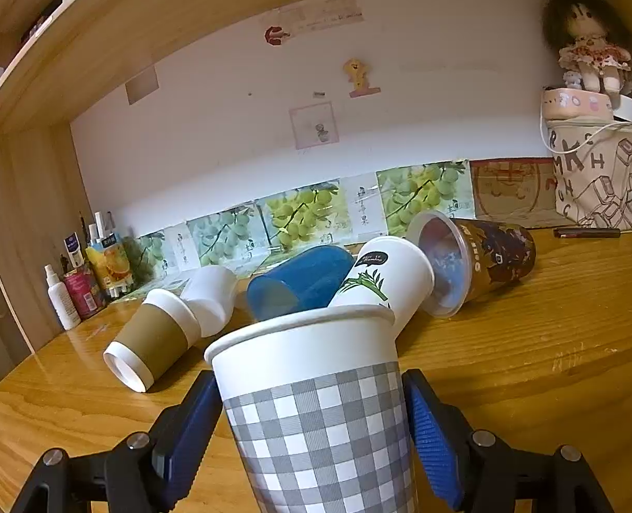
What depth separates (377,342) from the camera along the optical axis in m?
0.094

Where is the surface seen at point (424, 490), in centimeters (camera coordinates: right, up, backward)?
(5.2, -10.7, -11.4)

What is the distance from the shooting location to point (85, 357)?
1.130ft

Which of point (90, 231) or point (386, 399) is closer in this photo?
point (386, 399)

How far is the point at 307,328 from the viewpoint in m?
0.086

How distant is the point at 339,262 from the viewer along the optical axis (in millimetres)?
310

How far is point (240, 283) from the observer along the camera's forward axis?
1.514 feet

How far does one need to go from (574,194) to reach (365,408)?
490 mm

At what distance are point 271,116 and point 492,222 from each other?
38.8 cm

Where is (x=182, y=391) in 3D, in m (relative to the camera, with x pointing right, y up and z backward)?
(-0.114, -0.112, -0.238)

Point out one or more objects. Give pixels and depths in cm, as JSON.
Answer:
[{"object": "checked paper cup", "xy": [322, 439], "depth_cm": 7.7}, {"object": "wooden desk", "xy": [566, 340], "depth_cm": 17.6}]

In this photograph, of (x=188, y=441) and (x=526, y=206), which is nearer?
(x=188, y=441)

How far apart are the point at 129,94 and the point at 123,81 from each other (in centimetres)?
3.5

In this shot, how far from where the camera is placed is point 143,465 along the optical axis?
60mm

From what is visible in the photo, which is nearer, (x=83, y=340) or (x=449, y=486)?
(x=449, y=486)

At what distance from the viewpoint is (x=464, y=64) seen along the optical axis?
1.336ft

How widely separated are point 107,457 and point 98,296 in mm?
623

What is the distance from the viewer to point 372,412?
8.3cm
